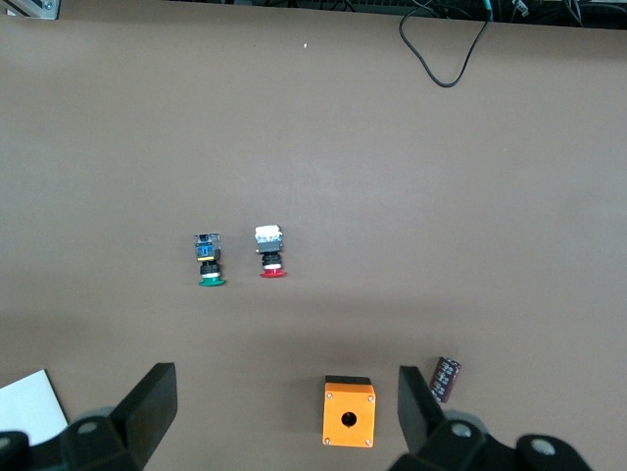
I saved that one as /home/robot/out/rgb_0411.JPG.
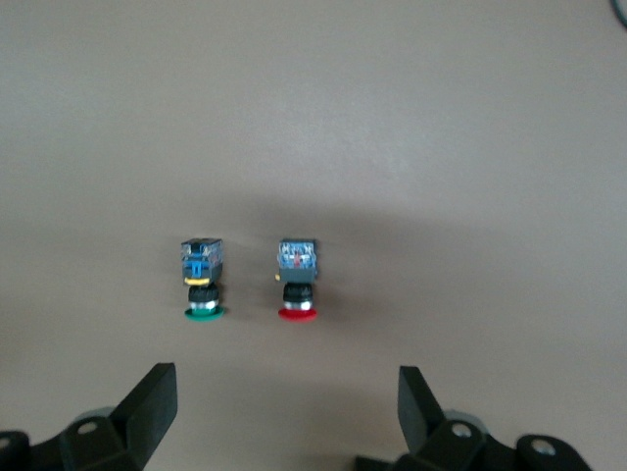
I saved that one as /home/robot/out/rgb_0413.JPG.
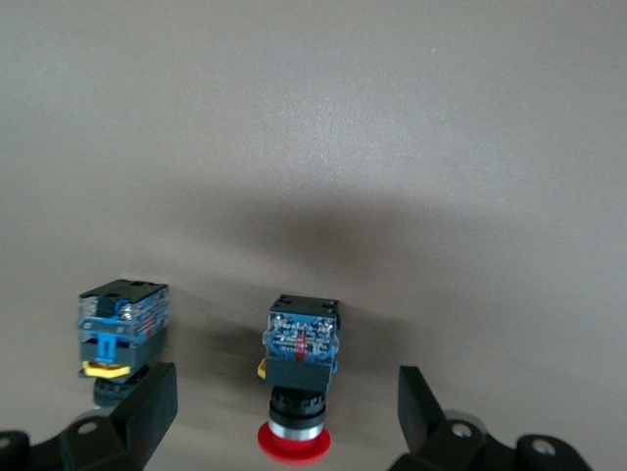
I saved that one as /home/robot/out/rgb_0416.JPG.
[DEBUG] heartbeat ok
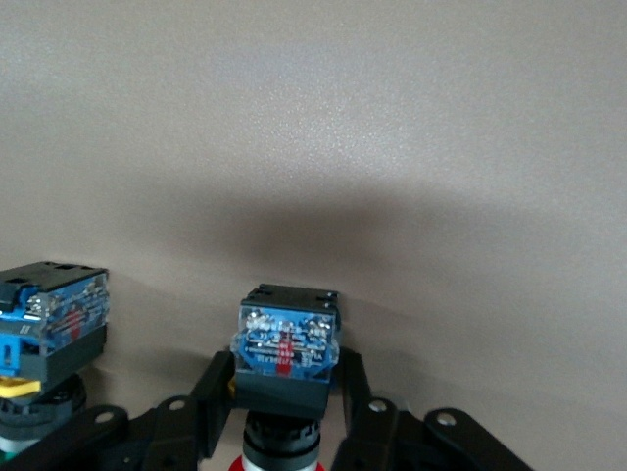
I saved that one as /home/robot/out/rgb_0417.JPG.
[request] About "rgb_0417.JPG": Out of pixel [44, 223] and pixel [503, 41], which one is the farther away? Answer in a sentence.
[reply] From the camera's viewpoint, the farther of pixel [44, 223] and pixel [503, 41] is pixel [44, 223].
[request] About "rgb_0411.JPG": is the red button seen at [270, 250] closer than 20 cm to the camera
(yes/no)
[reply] No
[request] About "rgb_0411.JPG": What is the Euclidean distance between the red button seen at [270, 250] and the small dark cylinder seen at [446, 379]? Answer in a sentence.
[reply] In the real scene, the red button seen at [270, 250] and the small dark cylinder seen at [446, 379] are separated by 33 cm, point to point.
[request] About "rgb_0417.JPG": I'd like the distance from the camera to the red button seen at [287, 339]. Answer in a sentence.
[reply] The red button seen at [287, 339] has a depth from the camera of 13 cm.
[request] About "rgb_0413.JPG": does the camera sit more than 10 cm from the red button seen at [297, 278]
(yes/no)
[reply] Yes
